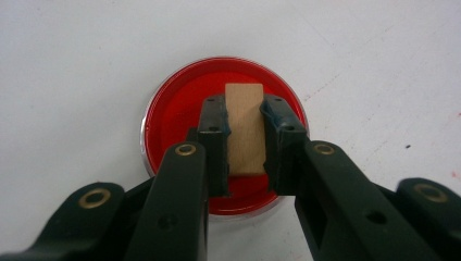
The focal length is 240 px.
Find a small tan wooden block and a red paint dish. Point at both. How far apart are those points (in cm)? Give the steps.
Small tan wooden block: at (244, 94), depth ~ 10.2 cm
Red paint dish: at (197, 82), depth ~ 11.8 cm
Difference across the image ~ 2.4 cm
Depth difference = 11.8 - 10.2 = 1.6 cm
Straight-line distance = sqrt(difference across the image**2 + depth difference**2) = sqrt(2.4**2 + 1.6**2) = 2.9 cm
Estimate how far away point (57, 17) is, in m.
0.132
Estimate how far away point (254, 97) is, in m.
0.102
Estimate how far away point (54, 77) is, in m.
0.124
